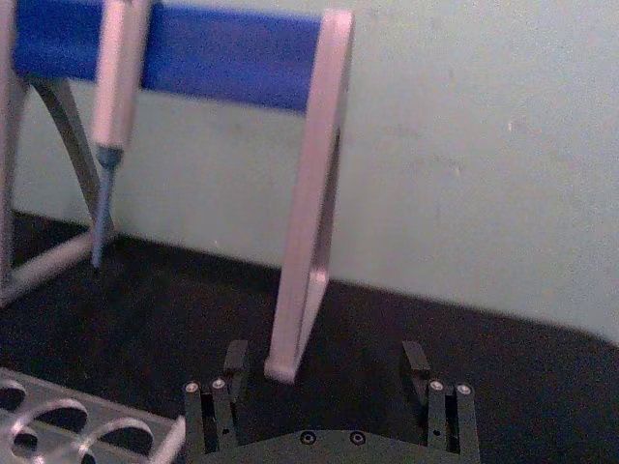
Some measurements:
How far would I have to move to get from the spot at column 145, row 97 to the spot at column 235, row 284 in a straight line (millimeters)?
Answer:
239 mm.
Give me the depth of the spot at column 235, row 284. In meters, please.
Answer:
0.430 m.
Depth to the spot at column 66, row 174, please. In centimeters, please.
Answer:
50.0 cm.
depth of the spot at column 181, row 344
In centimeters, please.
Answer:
33.2 cm.
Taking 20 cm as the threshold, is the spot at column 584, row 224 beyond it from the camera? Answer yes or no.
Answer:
Yes.
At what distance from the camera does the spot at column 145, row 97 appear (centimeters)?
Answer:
43.5 cm.
